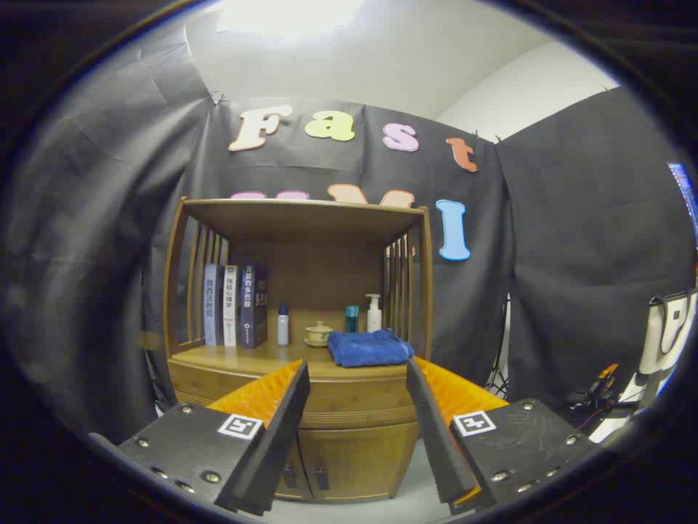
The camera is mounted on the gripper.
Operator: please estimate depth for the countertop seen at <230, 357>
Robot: 45.3 centimeters
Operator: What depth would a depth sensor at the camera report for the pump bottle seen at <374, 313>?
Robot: 68.6 centimeters
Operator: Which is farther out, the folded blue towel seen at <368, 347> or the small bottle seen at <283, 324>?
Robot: the small bottle
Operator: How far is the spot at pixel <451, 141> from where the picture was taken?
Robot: 105.7 centimeters
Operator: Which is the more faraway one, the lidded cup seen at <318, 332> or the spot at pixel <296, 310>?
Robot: the spot at pixel <296, 310>
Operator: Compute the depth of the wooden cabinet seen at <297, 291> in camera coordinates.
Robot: 75.2 centimeters
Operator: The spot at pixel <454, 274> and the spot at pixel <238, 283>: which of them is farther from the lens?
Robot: the spot at pixel <454, 274>
